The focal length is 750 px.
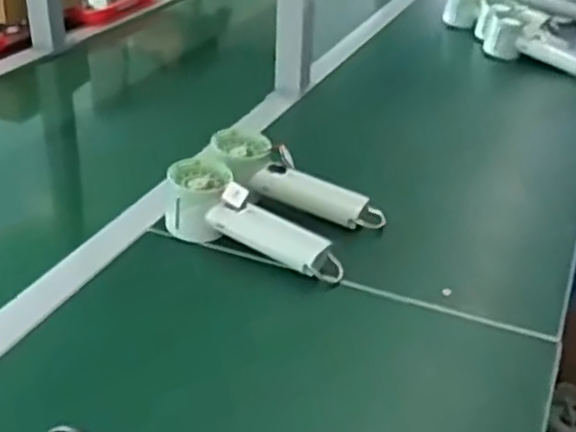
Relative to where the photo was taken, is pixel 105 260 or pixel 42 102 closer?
pixel 105 260

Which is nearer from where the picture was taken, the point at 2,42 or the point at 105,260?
the point at 105,260

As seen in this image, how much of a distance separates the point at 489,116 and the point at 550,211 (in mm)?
206

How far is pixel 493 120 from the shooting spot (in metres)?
1.413

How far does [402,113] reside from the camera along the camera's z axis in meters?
1.562

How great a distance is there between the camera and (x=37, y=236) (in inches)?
56.67

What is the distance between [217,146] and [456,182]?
0.851m

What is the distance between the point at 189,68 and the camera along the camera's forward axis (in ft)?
8.298

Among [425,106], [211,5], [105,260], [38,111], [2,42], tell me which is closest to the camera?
[105,260]

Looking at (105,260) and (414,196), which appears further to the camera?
(414,196)

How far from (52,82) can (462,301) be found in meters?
0.933

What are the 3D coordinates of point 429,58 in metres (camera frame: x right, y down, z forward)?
(0.275, -0.308, 1.473)

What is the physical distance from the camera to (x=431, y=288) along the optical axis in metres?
1.649

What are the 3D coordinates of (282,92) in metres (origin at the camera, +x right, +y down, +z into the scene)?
(-0.009, -0.180, 1.089)

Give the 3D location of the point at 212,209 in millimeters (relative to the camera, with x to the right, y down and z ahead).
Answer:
(-72, -6, 716)

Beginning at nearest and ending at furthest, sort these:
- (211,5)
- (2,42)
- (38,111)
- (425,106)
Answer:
(2,42) < (38,111) < (425,106) < (211,5)

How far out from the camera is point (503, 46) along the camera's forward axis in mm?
1264

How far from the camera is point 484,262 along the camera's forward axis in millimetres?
1552

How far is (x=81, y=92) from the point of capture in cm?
136.8

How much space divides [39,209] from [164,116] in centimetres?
122.7

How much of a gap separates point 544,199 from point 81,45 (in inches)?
34.68

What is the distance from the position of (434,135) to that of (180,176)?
2.927ft

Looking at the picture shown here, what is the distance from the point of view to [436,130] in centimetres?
152.2
